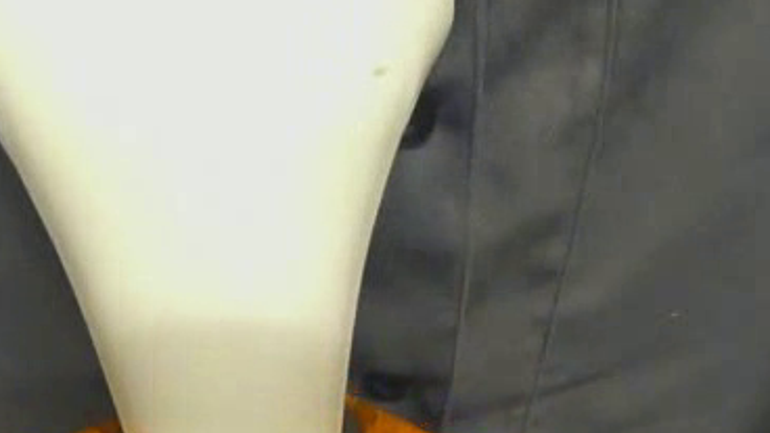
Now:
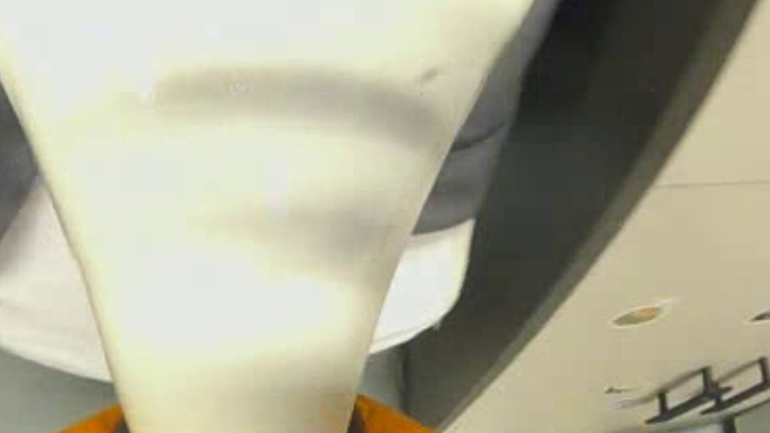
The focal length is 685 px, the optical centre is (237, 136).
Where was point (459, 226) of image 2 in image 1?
out of view
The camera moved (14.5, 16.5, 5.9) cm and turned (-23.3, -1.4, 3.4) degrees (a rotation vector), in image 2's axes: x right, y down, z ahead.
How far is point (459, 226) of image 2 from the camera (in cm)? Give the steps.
In image 1: out of view, so can't triangulate
Depth by eye: about 34.1 cm
